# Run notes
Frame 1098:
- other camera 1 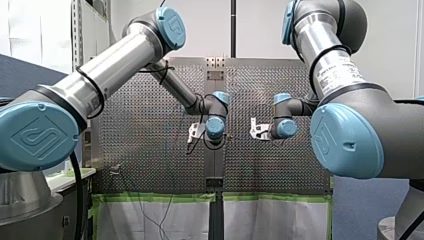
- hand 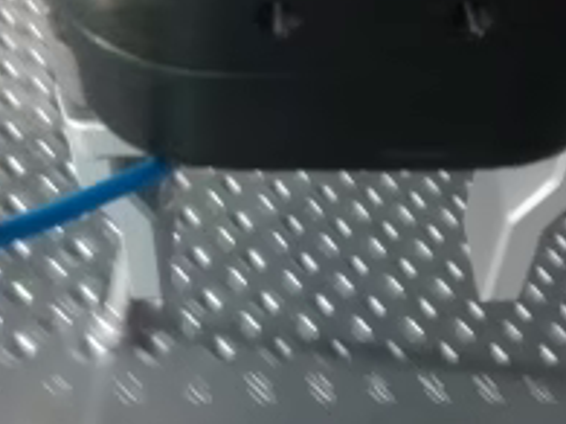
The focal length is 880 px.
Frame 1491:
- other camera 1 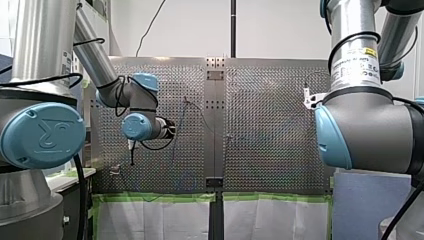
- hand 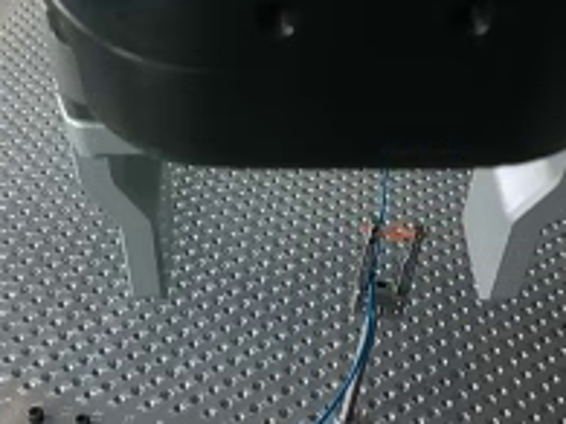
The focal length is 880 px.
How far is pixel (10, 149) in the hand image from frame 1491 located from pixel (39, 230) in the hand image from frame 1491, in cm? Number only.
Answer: 12.3
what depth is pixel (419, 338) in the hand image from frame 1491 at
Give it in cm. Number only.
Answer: 65.7
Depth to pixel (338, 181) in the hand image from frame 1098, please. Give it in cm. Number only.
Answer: 35.6
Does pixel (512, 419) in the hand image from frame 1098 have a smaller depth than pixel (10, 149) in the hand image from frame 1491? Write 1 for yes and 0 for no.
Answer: 1
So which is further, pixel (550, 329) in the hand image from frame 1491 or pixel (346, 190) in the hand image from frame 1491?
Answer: pixel (346, 190) in the hand image from frame 1491
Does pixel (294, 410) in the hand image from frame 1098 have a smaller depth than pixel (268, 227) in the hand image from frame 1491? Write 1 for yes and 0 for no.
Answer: 1
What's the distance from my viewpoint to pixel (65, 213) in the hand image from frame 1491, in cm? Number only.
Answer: 72.3
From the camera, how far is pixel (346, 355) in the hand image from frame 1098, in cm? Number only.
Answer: 28.4
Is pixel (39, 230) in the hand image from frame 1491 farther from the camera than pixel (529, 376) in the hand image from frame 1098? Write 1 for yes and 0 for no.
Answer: 1
